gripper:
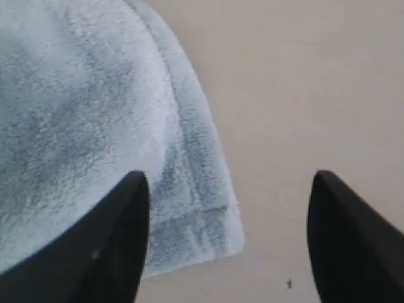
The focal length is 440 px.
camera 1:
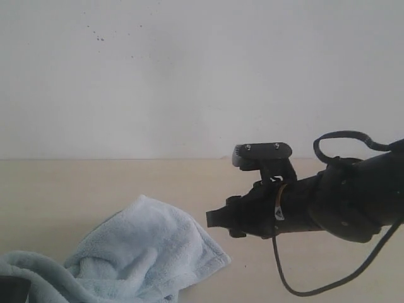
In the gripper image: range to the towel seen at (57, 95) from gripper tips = 15 centimeters
